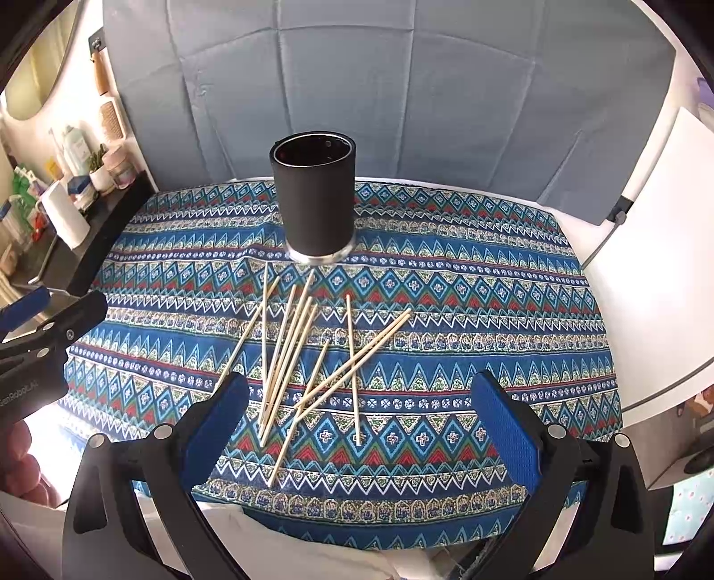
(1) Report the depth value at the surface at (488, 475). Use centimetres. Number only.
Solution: 25.0
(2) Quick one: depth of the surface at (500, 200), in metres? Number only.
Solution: 0.509
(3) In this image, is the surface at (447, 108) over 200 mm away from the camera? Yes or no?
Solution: yes
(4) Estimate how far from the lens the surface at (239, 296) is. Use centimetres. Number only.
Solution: 37.0
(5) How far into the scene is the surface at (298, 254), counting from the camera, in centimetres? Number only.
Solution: 41.0
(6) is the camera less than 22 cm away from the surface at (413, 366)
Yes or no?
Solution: no
